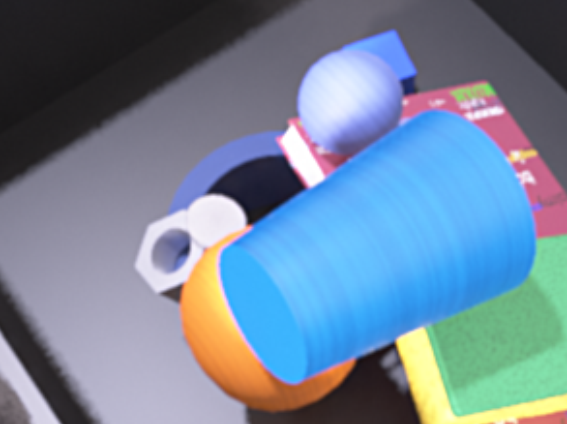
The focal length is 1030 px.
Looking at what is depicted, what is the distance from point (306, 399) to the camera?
381mm

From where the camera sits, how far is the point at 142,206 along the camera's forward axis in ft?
1.694

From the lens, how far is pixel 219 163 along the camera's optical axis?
1.540 feet

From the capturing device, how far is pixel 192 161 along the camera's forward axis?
52.6 cm

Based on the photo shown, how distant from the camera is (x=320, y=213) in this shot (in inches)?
12.38

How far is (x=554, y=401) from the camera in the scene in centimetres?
38.1

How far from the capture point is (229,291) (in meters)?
0.335

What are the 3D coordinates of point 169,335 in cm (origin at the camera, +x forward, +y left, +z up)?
(48.5, 5.4, -5.8)

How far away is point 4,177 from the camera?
52.8 centimetres

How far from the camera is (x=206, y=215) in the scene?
0.423m

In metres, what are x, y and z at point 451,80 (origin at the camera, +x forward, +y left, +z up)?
(0.539, -0.088, 0.069)
